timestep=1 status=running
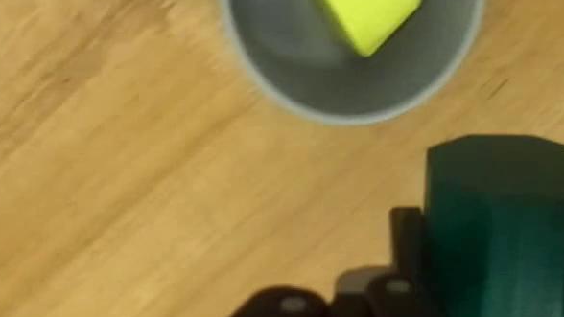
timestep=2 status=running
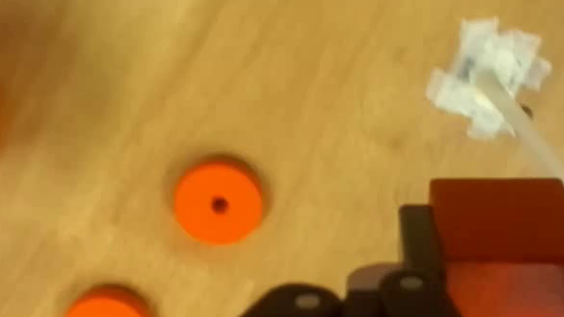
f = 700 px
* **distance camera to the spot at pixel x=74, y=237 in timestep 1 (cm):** 29.2
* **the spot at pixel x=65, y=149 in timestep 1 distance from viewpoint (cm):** 28.0
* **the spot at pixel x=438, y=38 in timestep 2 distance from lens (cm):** 28.5
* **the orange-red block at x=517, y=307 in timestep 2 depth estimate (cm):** 14.0
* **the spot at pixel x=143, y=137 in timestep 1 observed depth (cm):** 28.3
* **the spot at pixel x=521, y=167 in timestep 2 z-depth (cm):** 30.3
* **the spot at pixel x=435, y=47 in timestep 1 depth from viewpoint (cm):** 24.1
